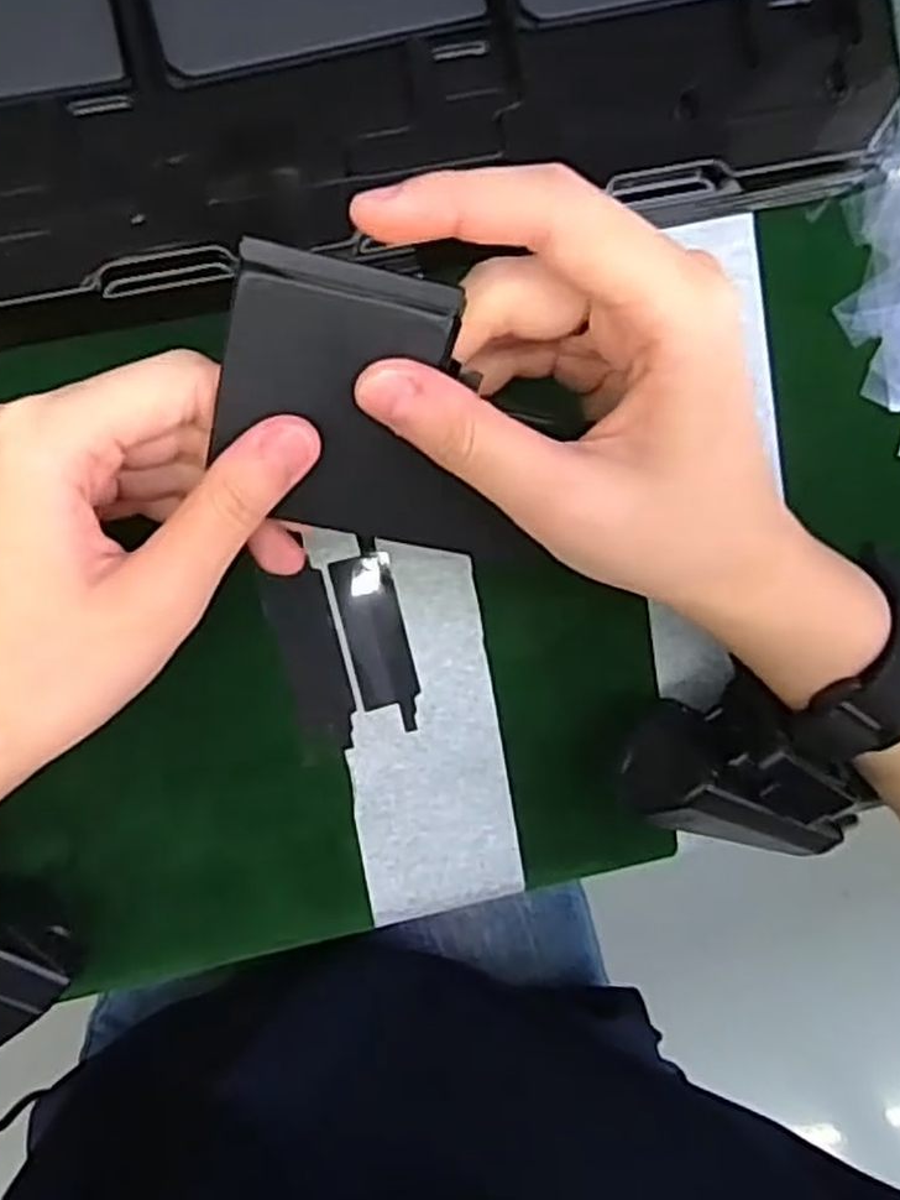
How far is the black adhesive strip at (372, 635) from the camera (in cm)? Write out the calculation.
Edges: (359, 538), (407, 730)
Real span ≈ 6.3 cm
Span in pixels = √((407 - 359)² + (730 - 538)²) = 198 px
Focal length ≈ 900 px
Depth = focal length · real span / span in pixels = 900 · 6.3 / 198 = 28.6 cm
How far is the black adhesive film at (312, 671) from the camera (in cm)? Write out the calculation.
Edges: (287, 577), (336, 752)
Real span ≈ 5.7 cm
Span in pixels = √((336 - 287)² + (752 - 577)²) = 182 px
Depth = focal length · real span / span in pixels = 900 · 5.7 / 182 = 28.2 cm
